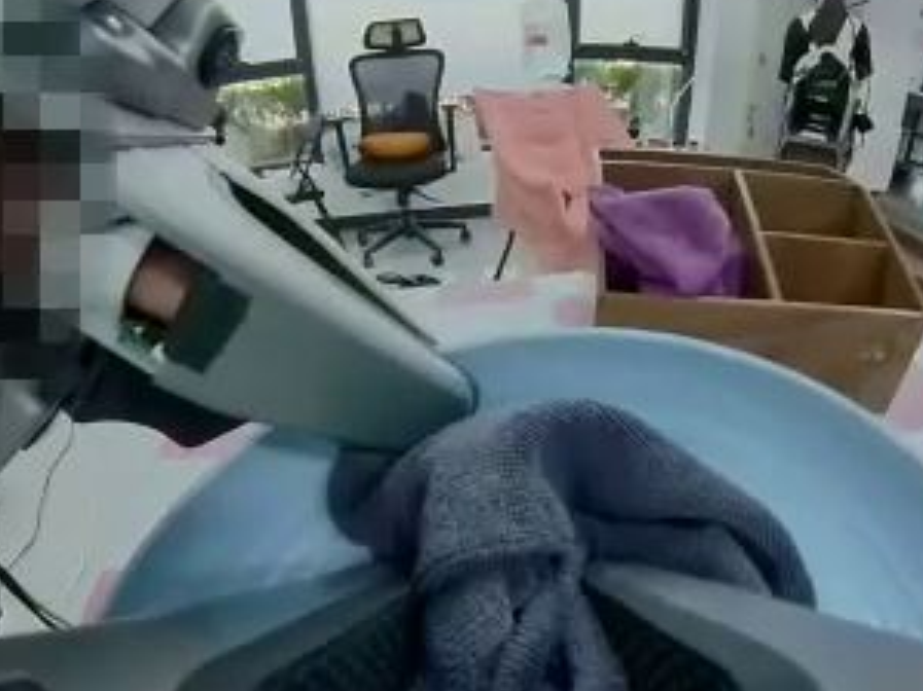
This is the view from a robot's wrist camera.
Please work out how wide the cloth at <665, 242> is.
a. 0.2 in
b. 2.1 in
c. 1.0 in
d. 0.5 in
b
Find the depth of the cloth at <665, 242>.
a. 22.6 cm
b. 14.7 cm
a
